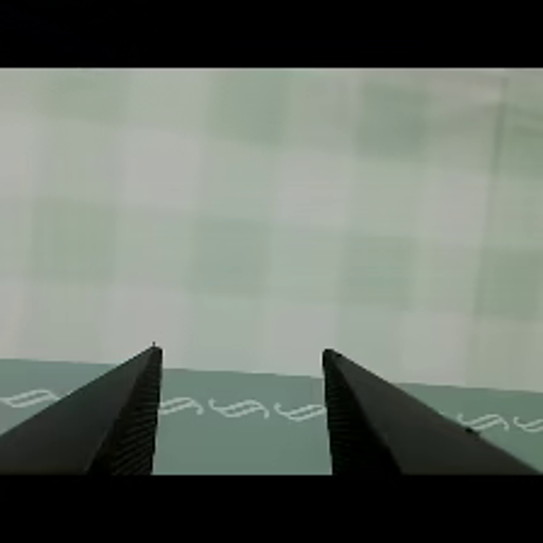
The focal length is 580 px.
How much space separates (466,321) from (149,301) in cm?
17.4

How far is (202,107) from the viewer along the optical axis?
0.974ft

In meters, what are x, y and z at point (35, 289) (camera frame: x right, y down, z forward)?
(-0.106, 0.004, 0.283)

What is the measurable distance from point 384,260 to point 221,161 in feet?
0.334

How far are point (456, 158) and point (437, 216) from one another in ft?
0.112

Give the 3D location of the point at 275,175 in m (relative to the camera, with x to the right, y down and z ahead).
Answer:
(0.011, -0.055, 0.304)

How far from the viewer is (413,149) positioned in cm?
31.7

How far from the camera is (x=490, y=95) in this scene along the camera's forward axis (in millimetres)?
323

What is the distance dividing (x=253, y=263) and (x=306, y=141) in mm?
70

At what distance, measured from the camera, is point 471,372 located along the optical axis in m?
0.325

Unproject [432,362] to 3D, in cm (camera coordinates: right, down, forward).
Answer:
(9.9, 4.5, 32.1)

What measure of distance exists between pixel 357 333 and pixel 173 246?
0.108m

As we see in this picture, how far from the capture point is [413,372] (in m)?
0.319

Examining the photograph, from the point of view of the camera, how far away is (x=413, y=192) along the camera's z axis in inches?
12.50

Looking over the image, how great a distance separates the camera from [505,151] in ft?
1.070

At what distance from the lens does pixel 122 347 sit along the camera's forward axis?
0.291m

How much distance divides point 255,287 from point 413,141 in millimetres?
118

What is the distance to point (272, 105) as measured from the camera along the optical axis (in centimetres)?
30.3
